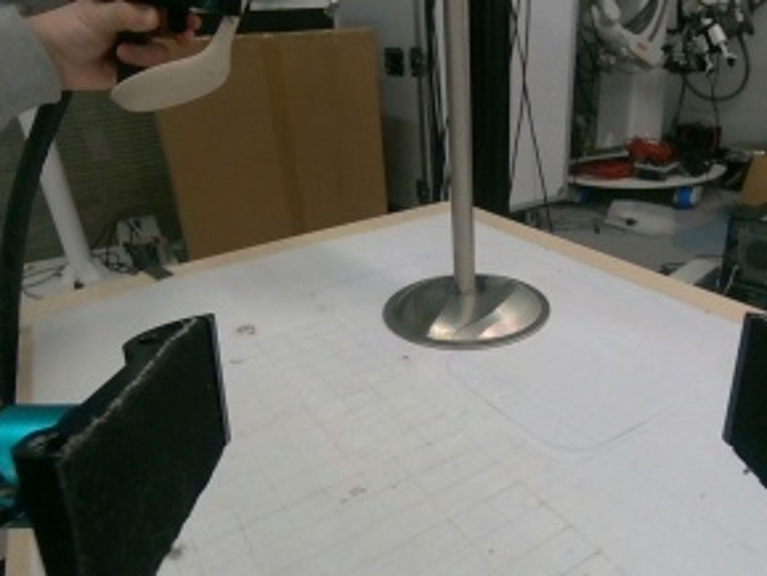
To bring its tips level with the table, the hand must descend 17 cm.
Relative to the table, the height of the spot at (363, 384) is 0 cm.
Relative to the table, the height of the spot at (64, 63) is 22 cm.
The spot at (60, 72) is 22 cm above the table.
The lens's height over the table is 23 cm.
